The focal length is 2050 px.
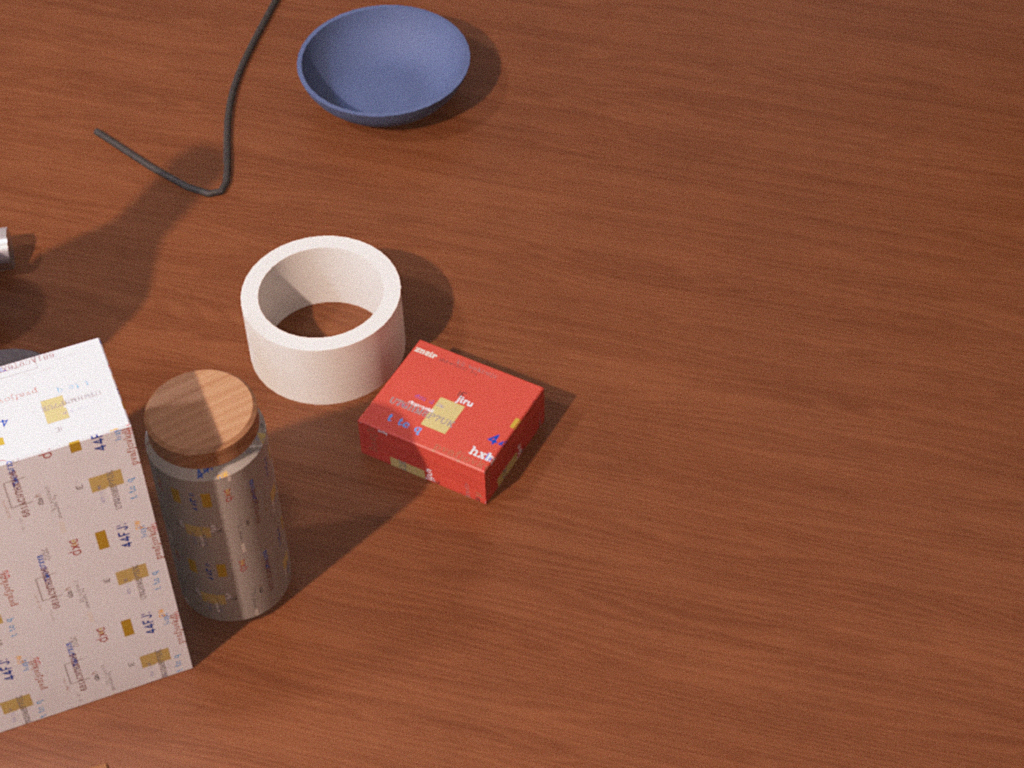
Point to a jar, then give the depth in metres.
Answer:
(218, 494), 1.042 metres

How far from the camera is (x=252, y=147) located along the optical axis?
1.390 m

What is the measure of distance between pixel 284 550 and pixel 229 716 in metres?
0.094

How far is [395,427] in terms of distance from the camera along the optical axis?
118.1 centimetres

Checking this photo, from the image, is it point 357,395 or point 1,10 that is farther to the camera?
point 1,10

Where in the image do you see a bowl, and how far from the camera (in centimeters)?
(383, 64), 143.8 centimeters

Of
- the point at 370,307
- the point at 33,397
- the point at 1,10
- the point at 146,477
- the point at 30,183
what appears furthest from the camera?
the point at 1,10

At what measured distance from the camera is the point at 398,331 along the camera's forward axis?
4.055 feet

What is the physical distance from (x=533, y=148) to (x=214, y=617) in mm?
425

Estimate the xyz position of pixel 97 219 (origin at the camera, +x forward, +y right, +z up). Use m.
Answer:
(1.347, -0.272, 0.108)

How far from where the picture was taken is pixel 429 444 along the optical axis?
1.172 metres

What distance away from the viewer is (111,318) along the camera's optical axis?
1.287 m

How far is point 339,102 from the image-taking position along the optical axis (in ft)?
4.625

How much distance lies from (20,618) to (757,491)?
1.381 ft

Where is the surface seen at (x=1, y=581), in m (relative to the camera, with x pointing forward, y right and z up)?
(1.002, -0.249, -0.096)

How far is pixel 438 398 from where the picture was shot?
1195 mm

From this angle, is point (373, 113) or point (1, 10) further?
point (1, 10)

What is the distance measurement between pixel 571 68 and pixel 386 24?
13.4cm

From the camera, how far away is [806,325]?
4.158ft
